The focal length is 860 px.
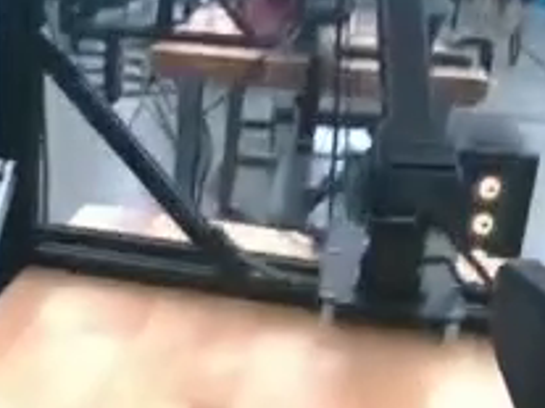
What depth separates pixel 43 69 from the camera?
777mm

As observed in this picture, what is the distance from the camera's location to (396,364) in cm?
69.1

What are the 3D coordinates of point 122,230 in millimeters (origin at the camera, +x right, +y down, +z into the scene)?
(-149, 26, 832)

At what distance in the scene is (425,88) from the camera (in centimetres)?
75.6

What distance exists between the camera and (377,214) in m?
0.767

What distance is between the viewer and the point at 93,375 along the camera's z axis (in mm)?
618

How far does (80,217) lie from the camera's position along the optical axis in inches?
33.27

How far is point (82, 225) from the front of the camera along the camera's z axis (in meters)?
0.828

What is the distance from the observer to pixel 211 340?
0.685 meters

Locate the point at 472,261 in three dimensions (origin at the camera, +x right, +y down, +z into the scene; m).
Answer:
(0.165, 0.048, 0.773)

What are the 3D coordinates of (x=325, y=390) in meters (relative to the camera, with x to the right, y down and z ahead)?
(0.035, 0.135, 0.646)

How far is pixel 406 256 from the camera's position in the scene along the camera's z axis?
777 mm
